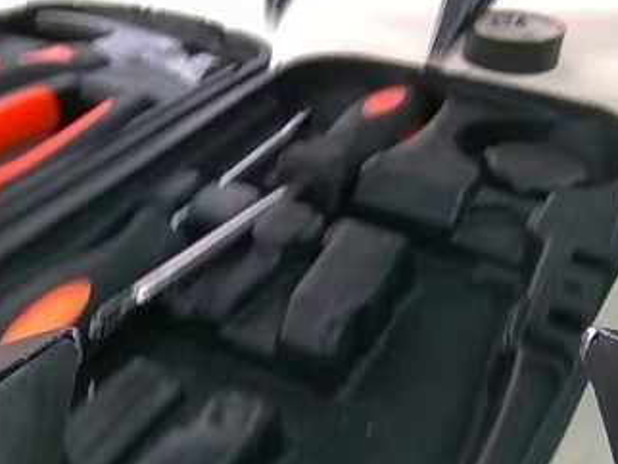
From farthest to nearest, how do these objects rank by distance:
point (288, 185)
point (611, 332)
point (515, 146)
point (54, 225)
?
point (515, 146) → point (288, 185) → point (54, 225) → point (611, 332)

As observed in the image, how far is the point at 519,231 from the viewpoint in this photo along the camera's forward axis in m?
0.234

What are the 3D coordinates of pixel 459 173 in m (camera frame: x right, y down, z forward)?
(0.047, -0.018, 0.245)

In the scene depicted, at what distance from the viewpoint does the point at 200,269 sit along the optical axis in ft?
0.666

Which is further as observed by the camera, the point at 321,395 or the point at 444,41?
the point at 444,41

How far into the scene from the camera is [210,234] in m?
0.213

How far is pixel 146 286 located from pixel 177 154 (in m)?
0.066

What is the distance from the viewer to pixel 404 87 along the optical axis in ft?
0.993

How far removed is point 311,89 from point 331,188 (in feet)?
0.273

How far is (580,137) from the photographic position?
11.07 inches

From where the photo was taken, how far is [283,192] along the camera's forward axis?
0.766ft

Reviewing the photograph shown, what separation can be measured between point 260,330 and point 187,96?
11.7 centimetres

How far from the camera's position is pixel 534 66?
1.305ft

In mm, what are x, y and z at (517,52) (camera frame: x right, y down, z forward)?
(103, -89, 396)

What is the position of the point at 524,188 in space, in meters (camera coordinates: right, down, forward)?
(0.070, -0.014, 0.255)

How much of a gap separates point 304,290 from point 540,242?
7.2 cm

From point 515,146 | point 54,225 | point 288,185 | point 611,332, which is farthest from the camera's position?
point 515,146

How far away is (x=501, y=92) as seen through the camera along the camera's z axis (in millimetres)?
297

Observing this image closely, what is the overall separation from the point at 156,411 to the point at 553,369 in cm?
8.7

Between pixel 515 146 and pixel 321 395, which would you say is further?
pixel 515 146

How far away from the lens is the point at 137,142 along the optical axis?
0.802ft

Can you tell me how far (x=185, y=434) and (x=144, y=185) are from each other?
10.3 cm

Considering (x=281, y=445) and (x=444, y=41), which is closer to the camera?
(x=281, y=445)
